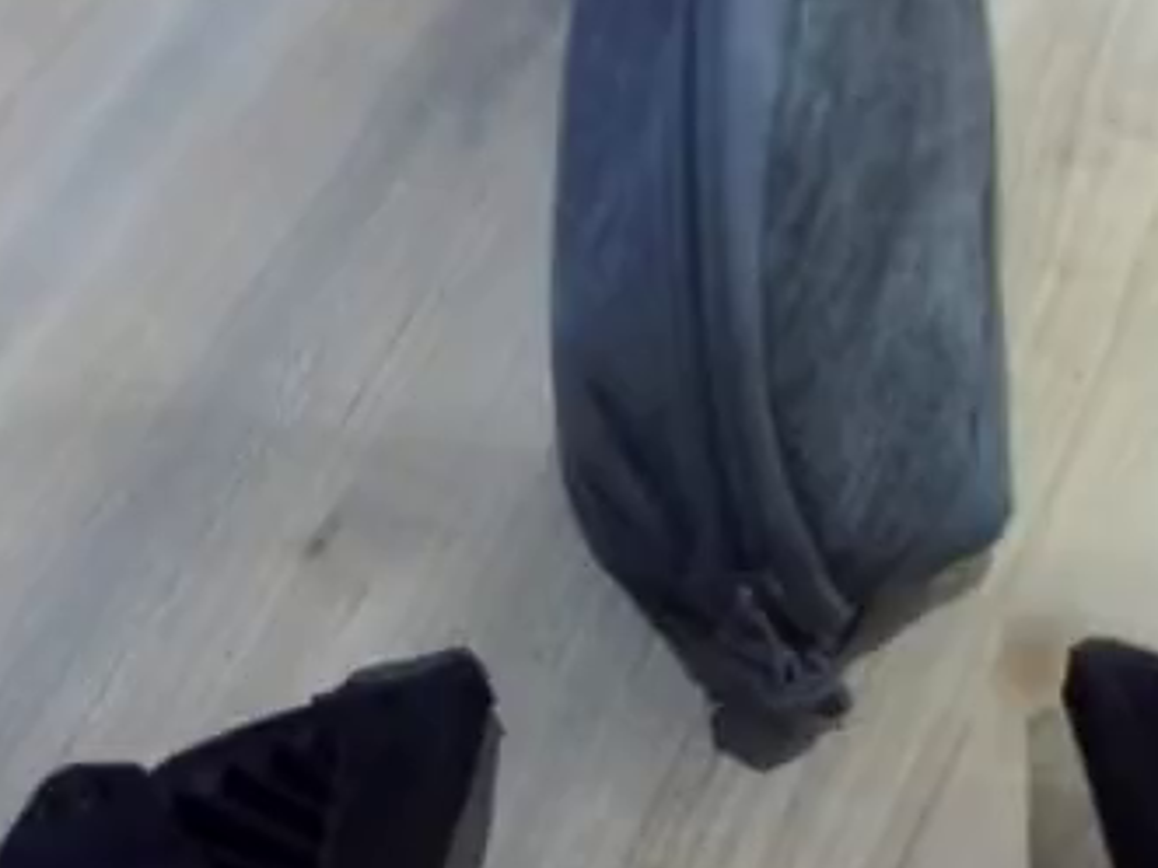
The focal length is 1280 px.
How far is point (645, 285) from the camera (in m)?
0.172
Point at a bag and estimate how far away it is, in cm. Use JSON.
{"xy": [771, 313], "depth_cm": 16.3}
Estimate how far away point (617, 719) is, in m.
0.222
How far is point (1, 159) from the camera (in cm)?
25.4
